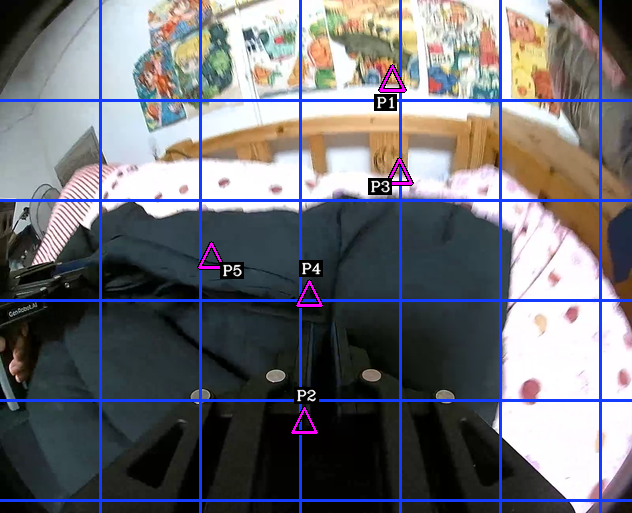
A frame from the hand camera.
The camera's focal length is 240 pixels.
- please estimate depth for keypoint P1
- 52.8cm.
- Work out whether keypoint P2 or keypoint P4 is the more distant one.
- Keypoint P4.
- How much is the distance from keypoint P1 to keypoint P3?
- 29.7cm.
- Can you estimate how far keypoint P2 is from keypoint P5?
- 10.1cm.
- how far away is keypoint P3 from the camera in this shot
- 67.9cm.
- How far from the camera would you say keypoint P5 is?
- 12.8cm.
